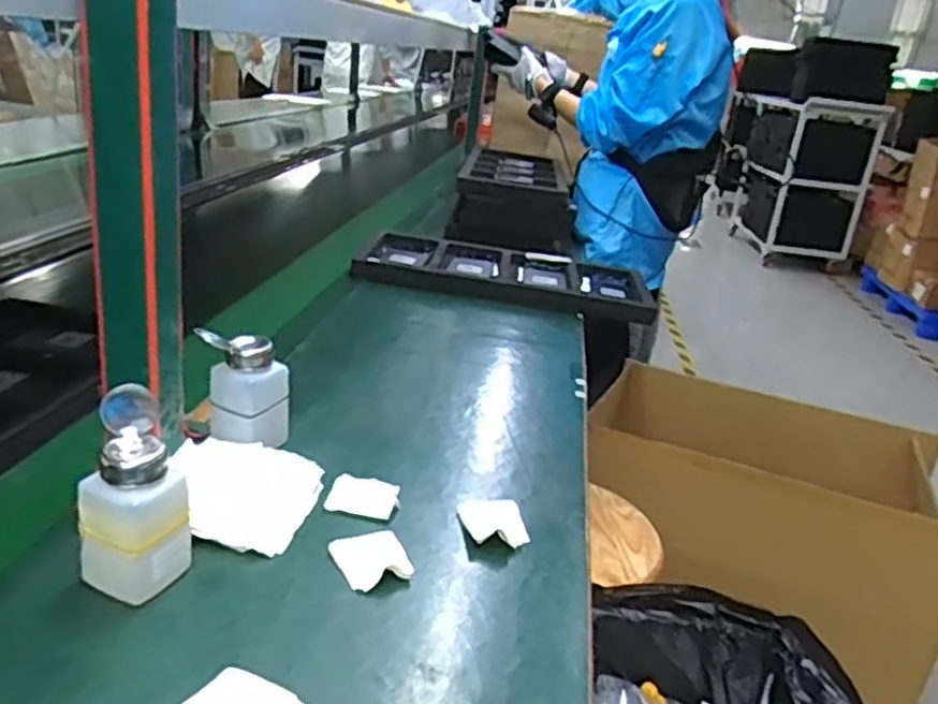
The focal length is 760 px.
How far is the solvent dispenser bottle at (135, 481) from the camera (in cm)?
49.3
